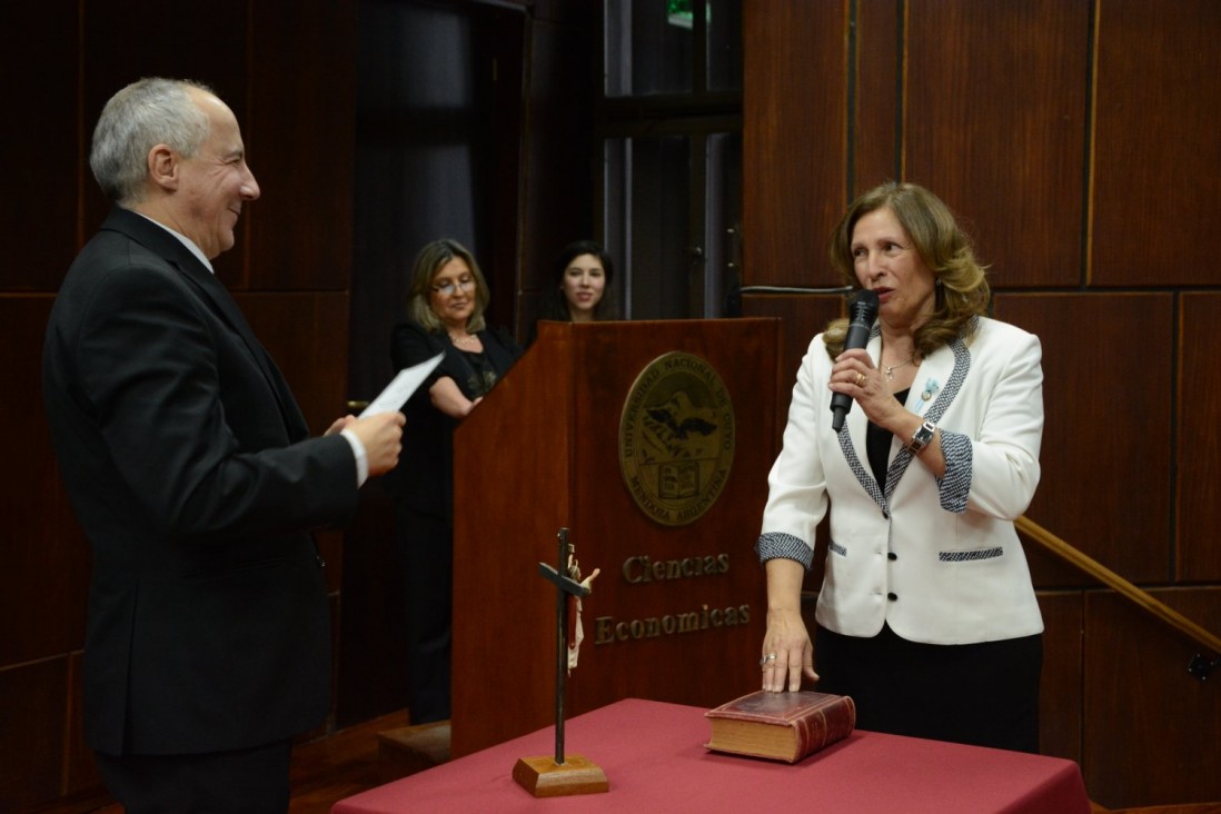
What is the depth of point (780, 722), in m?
2.039
